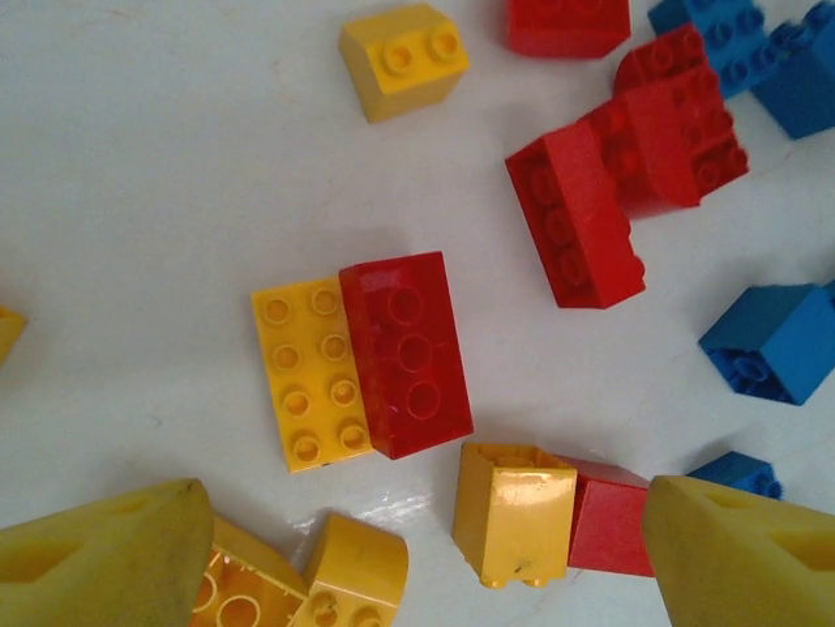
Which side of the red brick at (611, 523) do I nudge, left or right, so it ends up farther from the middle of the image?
Left.
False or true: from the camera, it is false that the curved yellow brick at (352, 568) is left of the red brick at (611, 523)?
False.
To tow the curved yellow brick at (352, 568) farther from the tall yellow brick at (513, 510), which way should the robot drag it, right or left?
Left.
